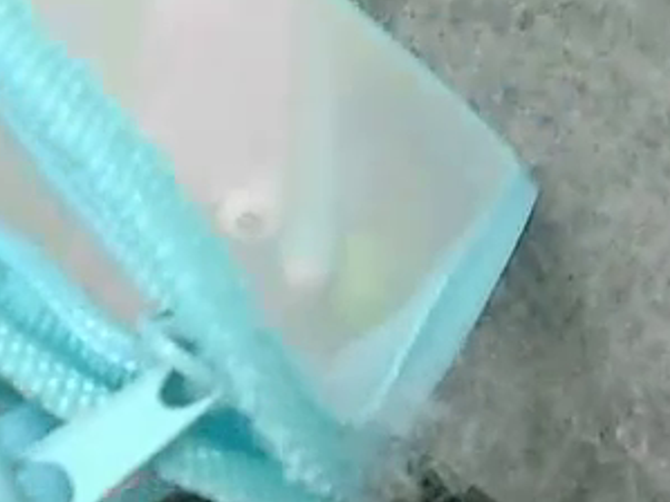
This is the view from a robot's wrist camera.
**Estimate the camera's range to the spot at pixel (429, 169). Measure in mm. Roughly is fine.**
Around 284 mm.

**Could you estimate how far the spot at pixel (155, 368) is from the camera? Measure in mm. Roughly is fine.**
Maybe 100 mm.

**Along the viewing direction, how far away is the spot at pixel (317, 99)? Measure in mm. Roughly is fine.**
287 mm from the camera.

